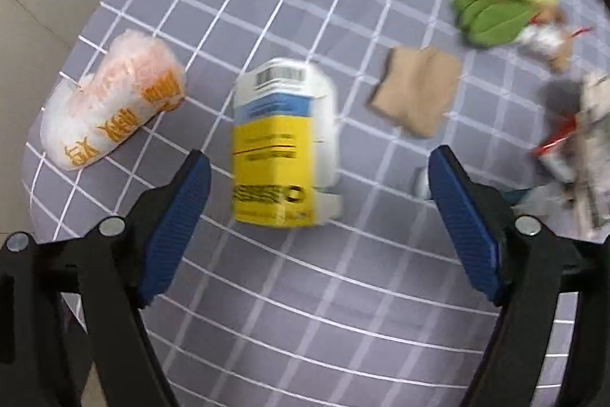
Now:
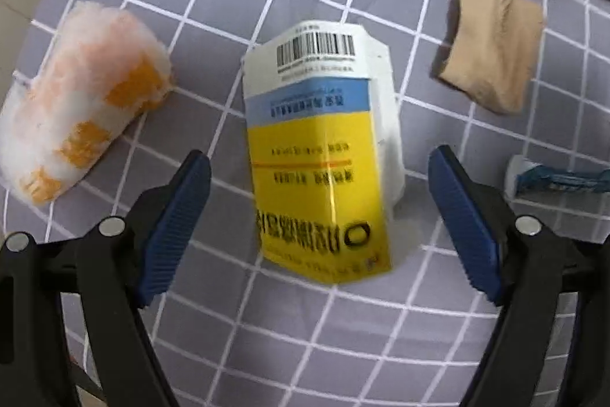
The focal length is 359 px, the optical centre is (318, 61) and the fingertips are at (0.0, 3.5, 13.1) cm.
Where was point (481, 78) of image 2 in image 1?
[402, 109]
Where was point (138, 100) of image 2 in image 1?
[162, 100]
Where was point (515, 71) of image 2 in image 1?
[427, 106]
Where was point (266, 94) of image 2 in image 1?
[247, 104]
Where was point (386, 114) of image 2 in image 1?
[326, 128]
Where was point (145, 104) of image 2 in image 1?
[165, 104]
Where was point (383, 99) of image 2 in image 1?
[326, 117]
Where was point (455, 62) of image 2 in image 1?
[384, 96]
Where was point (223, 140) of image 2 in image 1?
[216, 136]
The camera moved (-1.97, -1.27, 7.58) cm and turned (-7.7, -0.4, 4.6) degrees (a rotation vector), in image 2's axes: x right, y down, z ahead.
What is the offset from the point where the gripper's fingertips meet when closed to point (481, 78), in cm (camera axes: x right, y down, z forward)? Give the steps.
Same point in image 1: (402, 109)
Lens distortion: too large to triangulate
Depth by eye ~ 16.1 cm
Right of the camera ~ 7.9 cm
Down from the camera ~ 0.8 cm
From the fingertips = (right, down, depth) - fingertips = (7.9, 0.8, 16.1) - (0.0, 3.5, 13.1) = (7.9, -2.7, 3.0) cm
Is that point where the fingertips would close? no
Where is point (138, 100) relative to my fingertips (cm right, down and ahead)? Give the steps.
Same point in image 1: (162, 100)
Lens distortion: large, but it has little effect on this depth
Without the rotation = (162, 100) rotated by (7.7, 0.4, -4.6) degrees = (168, 64)
Shift in y = 64 - 100 = -36 px
Pixels from centre = 64 - 61 = 3 px
Depth = (focal length * move down - pixels from centre * move ahead) / shift = (359 * (-1.27) - 3 * 7.58) / (-36) = (-455.93 - 22.74) / (-36) = -478.67 / (-36) = 13.3 cm
Right of the camera ~ -7.4 cm
Down from the camera ~ 1.6 cm
From the fingertips = (right, down, depth) - fingertips = (-7.4, 1.6, 13.3) - (0.0, 3.5, 13.1) = (-7.4, -1.9, 0.2) cm
Is that point where the fingertips would close? no
